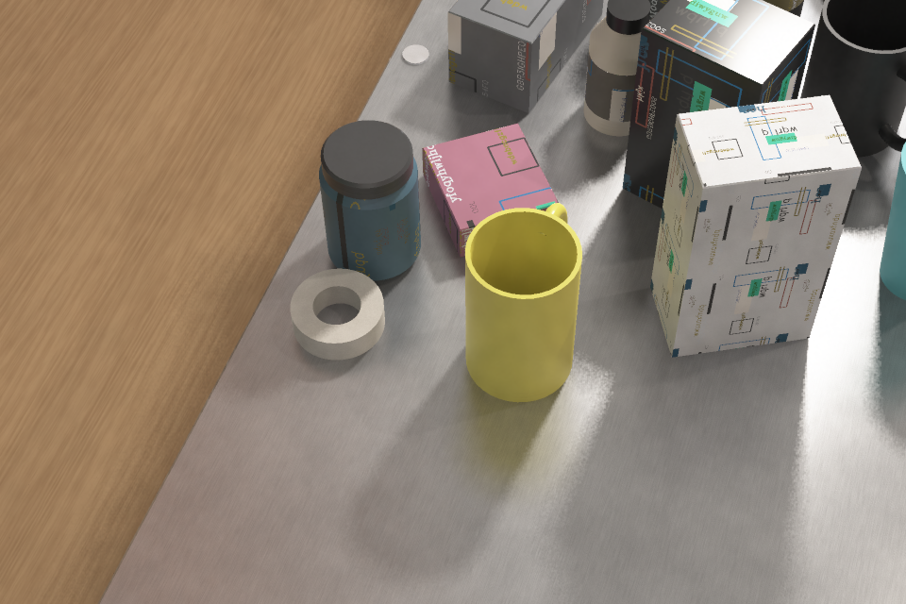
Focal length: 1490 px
Question: closer one? the bottle near [614, 66] / the point at [153, 154]
Answer in a sentence.
Answer: Pretty sure it's the bottle near [614, 66].

Question: Looking at this photo, what's the depth of the box near [483, 179], in millimetres? Tell me briefly.
Answer: Roughly 1037 mm from the viewpoint.

Question: Of the point at [286, 124] and the coin near [415, 55], which lies nearer to the camera? Tell me briefly.
Answer: the coin near [415, 55]

Question: I'm trying to tell which is farther from the camera, the point at [727, 327] or the point at [372, 116]. Answer in a sentence.
Answer: I think the point at [372, 116].

Question: How far is the point at [293, 294] from where the picture was taken, in millimetres? Tell me briefly.
Answer: Roughly 991 mm from the viewpoint.

Question: How far does the point at [758, 227] lie from the point of view of this shot, in millimetres? Answer in a sentence.
Answer: The point at [758, 227] sits about 884 mm away.

